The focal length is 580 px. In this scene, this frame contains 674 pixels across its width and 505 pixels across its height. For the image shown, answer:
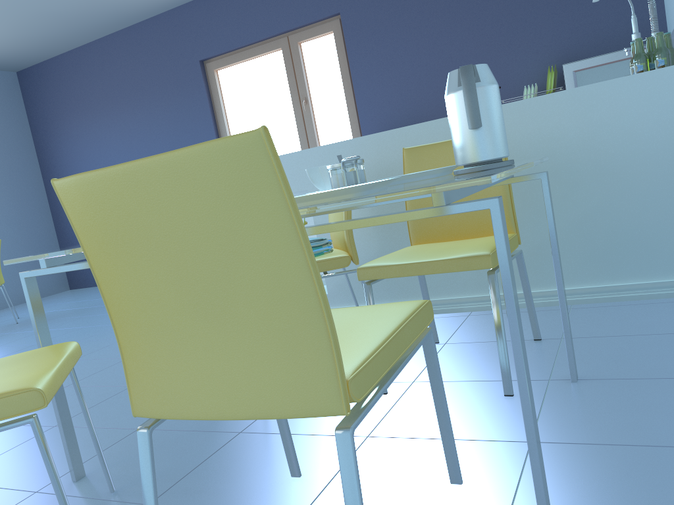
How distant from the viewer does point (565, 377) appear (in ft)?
5.13

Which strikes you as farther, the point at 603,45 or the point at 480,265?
the point at 603,45

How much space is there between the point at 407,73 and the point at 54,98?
13.1ft

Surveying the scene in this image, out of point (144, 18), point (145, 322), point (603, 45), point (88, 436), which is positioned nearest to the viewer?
point (145, 322)

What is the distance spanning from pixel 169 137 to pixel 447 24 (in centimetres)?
287

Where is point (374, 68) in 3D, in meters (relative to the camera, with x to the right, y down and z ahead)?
(0.30, -1.48, 4.69)

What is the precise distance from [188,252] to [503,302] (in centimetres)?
184

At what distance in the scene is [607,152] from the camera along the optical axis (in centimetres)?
210

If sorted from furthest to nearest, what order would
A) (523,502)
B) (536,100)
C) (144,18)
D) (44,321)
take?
1. (144,18)
2. (536,100)
3. (44,321)
4. (523,502)

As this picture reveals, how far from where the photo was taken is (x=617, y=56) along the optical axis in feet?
11.8

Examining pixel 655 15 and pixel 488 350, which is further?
pixel 655 15

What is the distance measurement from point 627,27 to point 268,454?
379 cm

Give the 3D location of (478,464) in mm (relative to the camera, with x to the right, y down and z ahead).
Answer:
(293, 438, 1205)

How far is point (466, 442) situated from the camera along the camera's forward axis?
4.30 feet

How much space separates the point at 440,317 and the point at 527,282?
63 cm

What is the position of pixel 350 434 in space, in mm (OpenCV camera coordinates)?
(17, 232, 740)

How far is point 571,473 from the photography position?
1.11m

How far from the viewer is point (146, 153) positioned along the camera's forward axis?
232 inches

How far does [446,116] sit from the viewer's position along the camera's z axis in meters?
4.51

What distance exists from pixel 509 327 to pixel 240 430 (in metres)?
0.96

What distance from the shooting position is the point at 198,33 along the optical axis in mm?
5350

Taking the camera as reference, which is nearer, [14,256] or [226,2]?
[226,2]

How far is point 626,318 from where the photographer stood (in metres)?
1.95
